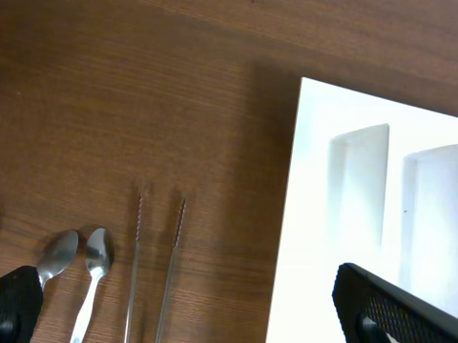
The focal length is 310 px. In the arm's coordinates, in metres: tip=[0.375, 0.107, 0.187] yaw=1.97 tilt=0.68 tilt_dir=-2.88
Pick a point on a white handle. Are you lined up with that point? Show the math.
White handle: pixel (84, 317)
Going straight down, the gripper lands at: (165, 254)
Offset right in the picture ≈ -0.068 m
Offset up in the picture ≈ -0.054 m
Picture right, in the arm's axes = (cos(yaw), sin(yaw)) = (cos(1.97), sin(1.97)) = (-0.389, 0.921)
Picture up, in the arm's axes = (-sin(yaw), cos(yaw)) = (-0.921, -0.389)
Move = offset right · picture right + offset up · picture up = -0.068 · (-0.389, 0.921) + (-0.054) · (-0.921, -0.389) = (0.076, -0.042) m
Goal = tip + move = (0.375, 0.107) + (0.076, -0.042) = (0.451, 0.065) m
Length of the move = √(0.076² + (-0.042)²) = 0.087 m
Lined up (within 0.02 m)? 0.087 ≥ 0.02, so no
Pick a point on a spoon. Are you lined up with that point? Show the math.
Spoon: pixel (60, 249)
Going straight down, the gripper lands at: (165, 254)
Offset right in the picture ≈ -0.092 m
Offset up in the picture ≈ 0.004 m
Picture right, in the arm's axes = (cos(yaw), sin(yaw)) = (cos(1.97), sin(1.97)) = (-0.389, 0.921)
Picture up, in the arm's axes = (-sin(yaw), cos(yaw)) = (-0.921, -0.389)
Move = offset right · picture right + offset up · picture up = -0.092 · (-0.389, 0.921) + 0.004 · (-0.921, -0.389) = (0.032, -0.086) m
Goal = tip + move = (0.375, 0.107) + (0.032, -0.086) = (0.407, 0.021) m
Length of the move = √(0.032² + (-0.086)²) = 0.092 m
Lined up (within 0.02 m)? 0.092 ≥ 0.02, so no
